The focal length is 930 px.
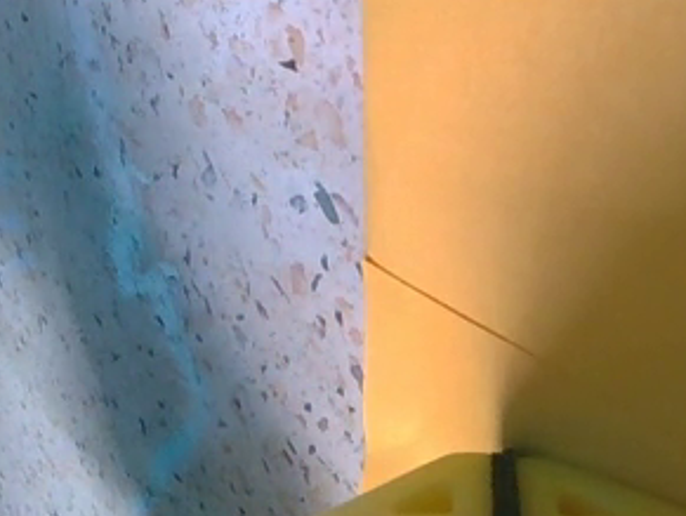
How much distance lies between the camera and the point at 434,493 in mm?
82

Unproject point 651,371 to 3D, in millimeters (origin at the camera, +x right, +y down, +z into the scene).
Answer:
(25, 9, 73)

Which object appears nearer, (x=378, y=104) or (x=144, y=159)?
(x=378, y=104)

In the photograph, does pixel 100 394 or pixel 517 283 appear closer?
pixel 517 283

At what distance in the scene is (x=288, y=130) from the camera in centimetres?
10.7

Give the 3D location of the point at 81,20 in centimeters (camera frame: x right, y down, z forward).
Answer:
(-3.9, -3.6, 14.5)

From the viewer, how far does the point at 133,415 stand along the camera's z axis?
0.191 meters

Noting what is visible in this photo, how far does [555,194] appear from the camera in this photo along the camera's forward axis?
0.246ft

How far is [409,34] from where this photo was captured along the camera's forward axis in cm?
8.3

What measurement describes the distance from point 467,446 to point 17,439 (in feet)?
0.701

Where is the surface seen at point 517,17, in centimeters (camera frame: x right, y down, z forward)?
(1.4, -1.9, 7.1)

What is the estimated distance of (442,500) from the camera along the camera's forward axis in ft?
0.266

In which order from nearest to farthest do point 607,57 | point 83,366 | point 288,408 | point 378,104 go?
point 607,57
point 378,104
point 288,408
point 83,366

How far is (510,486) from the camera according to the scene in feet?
0.268

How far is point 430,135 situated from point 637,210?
0.024m

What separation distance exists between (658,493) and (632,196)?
0.028 meters

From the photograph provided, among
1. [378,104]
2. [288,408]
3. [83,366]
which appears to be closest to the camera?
[378,104]

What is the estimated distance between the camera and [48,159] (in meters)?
0.179

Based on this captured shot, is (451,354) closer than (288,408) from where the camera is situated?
Yes

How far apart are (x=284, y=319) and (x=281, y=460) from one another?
0.027 m

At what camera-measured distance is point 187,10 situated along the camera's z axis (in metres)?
0.117

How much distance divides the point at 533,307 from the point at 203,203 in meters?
0.062

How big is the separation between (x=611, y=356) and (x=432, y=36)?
0.032 meters
